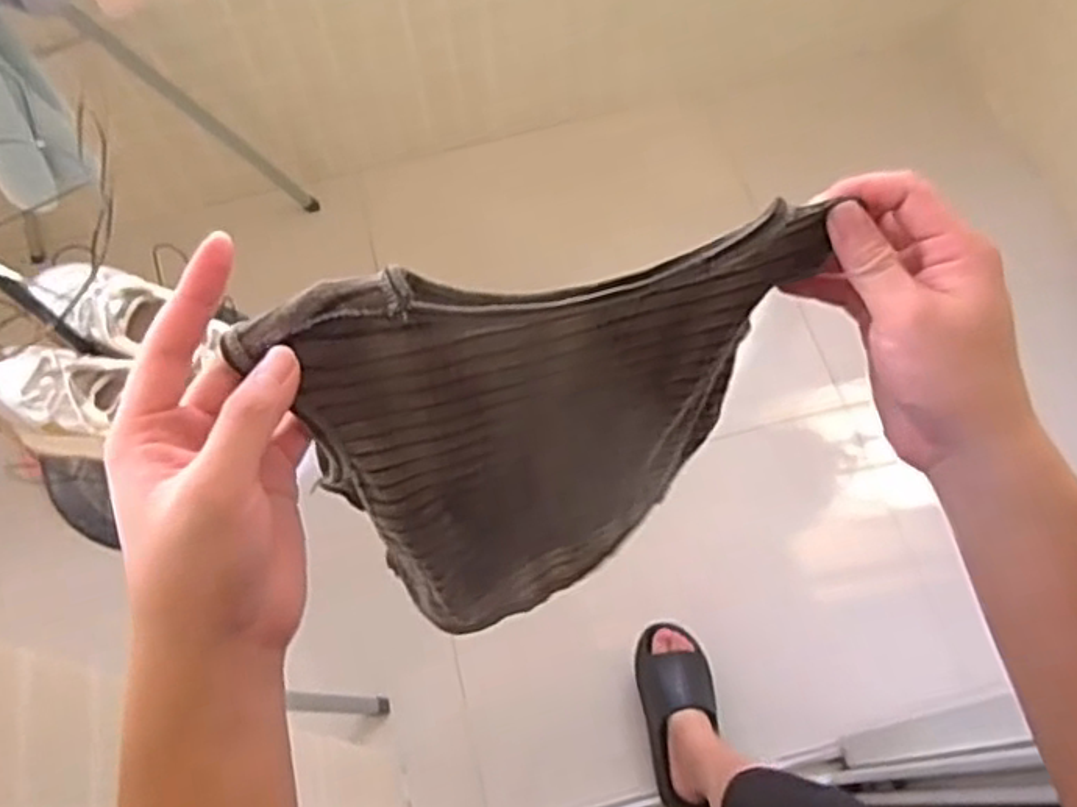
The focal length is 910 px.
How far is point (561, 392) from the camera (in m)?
0.476
